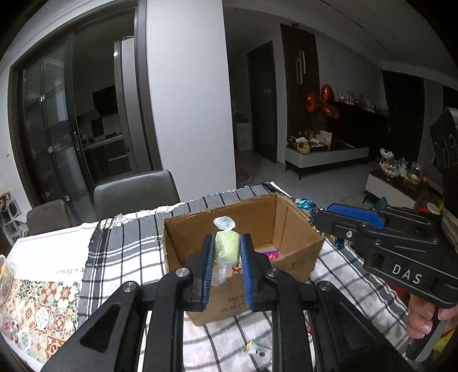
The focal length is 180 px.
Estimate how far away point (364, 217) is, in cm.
11.8
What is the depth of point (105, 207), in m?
0.582
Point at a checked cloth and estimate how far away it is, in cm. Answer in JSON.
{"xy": [126, 252], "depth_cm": 41.6}
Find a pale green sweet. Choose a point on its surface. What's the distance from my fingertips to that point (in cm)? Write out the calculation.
Where the fingertips would meet: at (226, 240), depth ~ 13.1 cm
Pale green sweet: at (226, 239), depth ~ 11.7 cm
Ahead = object depth - fingertip depth = 11.7 - 13.1 = -1.4 cm
Right of the fingertips ~ 0.0 cm
Down from the fingertips ~ -0.4 cm
Total distance = sqrt(ahead**2 + right**2 + down**2) = sqrt((-1.4)**2 + 0.0**2 + (-0.4)**2) = 1.5 cm
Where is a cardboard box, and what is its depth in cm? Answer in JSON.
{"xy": [274, 221], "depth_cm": 37.6}
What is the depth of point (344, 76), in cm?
206.4
